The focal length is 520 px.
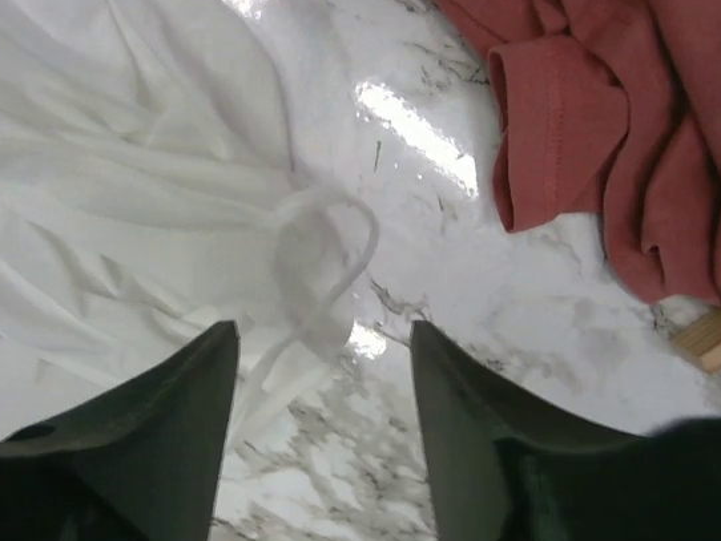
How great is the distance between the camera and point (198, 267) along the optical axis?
9.60 inches

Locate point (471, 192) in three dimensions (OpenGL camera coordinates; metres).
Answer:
(0.051, 0.037, -0.244)

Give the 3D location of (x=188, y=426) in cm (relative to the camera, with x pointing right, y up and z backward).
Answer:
(-3.4, -3.1, -10.2)

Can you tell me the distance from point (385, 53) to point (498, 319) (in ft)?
0.450

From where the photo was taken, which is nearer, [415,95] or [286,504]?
[415,95]

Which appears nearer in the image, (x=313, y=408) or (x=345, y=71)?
(x=345, y=71)

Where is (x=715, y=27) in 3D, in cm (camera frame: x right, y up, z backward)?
(12.6, 8.7, -18.7)

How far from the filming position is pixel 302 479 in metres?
0.281

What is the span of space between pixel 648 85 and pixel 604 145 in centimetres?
2.7

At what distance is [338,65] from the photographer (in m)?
0.224

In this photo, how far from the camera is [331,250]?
0.809 ft

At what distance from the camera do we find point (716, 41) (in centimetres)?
18.9

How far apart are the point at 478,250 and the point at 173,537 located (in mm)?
192

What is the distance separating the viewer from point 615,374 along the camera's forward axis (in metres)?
0.277

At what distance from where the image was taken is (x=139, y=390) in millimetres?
94

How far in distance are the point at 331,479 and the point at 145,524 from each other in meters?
0.216

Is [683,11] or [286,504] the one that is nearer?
[683,11]

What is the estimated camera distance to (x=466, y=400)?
8.9 cm

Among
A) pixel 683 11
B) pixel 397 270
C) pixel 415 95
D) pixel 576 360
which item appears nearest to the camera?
pixel 683 11

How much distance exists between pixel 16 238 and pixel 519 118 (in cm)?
22.7

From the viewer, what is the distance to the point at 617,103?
0.671 ft

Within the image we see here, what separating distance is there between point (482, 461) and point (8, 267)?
0.804 feet

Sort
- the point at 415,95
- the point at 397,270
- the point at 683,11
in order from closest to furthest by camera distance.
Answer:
the point at 683,11, the point at 415,95, the point at 397,270
